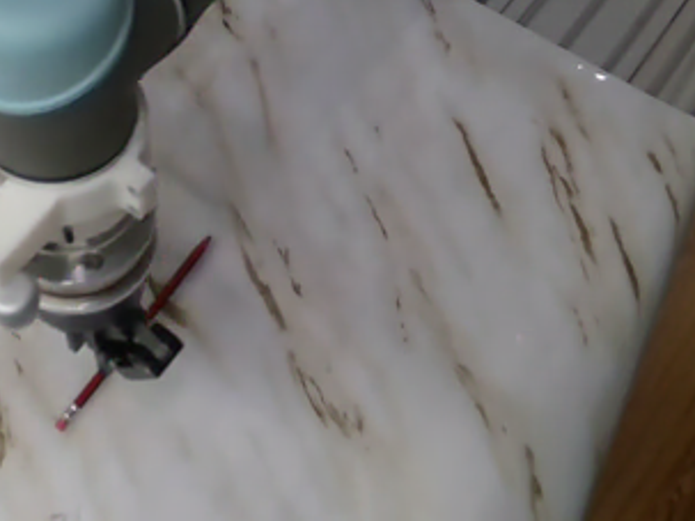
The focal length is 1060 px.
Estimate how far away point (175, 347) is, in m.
0.629
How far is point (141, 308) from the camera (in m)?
0.620
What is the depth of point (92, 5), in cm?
38.7
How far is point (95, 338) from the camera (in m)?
0.636
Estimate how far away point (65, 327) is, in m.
0.595
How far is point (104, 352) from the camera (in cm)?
65.6
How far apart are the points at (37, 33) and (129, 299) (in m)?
0.251
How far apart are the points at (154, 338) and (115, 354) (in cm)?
5.8
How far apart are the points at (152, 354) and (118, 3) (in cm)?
29.7
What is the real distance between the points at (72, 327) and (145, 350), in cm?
5.9
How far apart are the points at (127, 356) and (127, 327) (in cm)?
6.4
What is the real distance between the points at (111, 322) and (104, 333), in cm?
4.5
